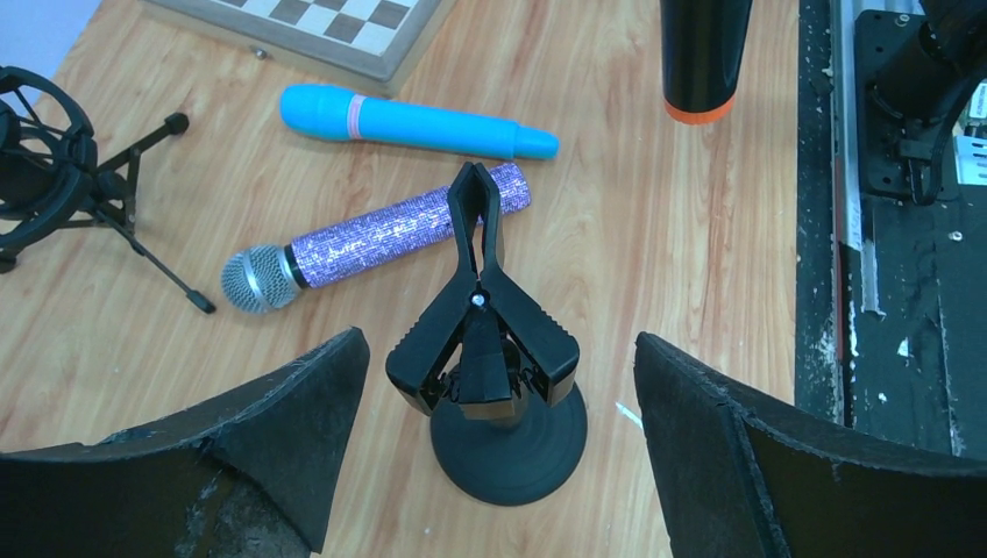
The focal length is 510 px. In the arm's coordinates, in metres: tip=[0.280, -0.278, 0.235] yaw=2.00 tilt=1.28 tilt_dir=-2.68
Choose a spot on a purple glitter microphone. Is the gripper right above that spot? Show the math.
Purple glitter microphone: at (269, 272)
Where the gripper would land: (497, 342)
Offset right in the image ≈ -0.180 m
Offset up in the image ≈ 0.101 m
Image right, in the arm's axes = (cos(yaw), sin(yaw)) = (cos(2.00), sin(2.00)) = (-0.416, 0.909)
Image up, in the arm's axes = (-sin(yaw), cos(yaw)) = (-0.909, -0.416)
Move = offset right · image right + offset up · image up = -0.180 · (-0.416, 0.909) + 0.101 · (-0.909, -0.416) = (-0.017, -0.206) m
Target = tip + move = (0.280, -0.278) + (-0.017, -0.206) = (0.263, -0.484) m
Length of the move = √((-0.017)² + (-0.206)²) = 0.207 m
Lined up (within 0.02 m)? 0.207 ≥ 0.02, so no
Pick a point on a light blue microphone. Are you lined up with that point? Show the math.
Light blue microphone: at (331, 113)
Where the gripper would land: (497, 342)
Offset right in the image ≈ -0.158 m
Offset up in the image ≈ 0.247 m
Image right, in the arm's axes = (cos(yaw), sin(yaw)) = (cos(2.00), sin(2.00)) = (-0.416, 0.909)
Image up, in the arm's axes = (-sin(yaw), cos(yaw)) = (-0.909, -0.416)
Move = offset right · image right + offset up · image up = -0.158 · (-0.416, 0.909) + 0.247 · (-0.909, -0.416) = (-0.159, -0.246) m
Target = tip + move = (0.280, -0.278) + (-0.159, -0.246) = (0.121, -0.524) m
Length of the move = √((-0.159)² + (-0.246)²) = 0.293 m
Lined up (within 0.02 m)? 0.293 ≥ 0.02, so no
